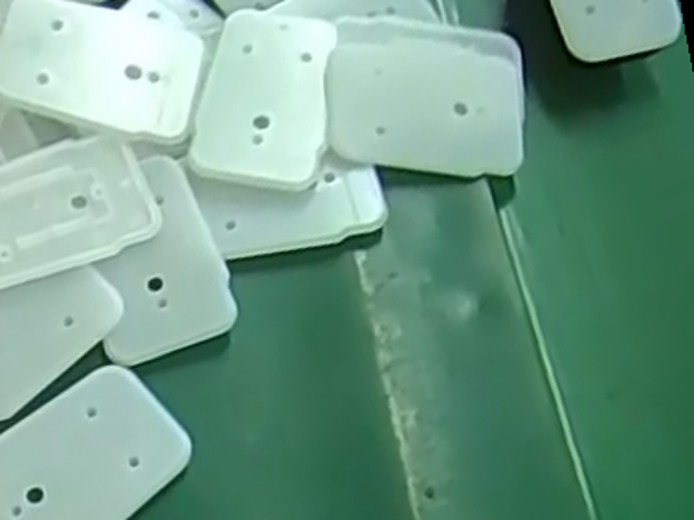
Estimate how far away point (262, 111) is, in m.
0.363
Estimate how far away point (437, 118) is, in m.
0.367
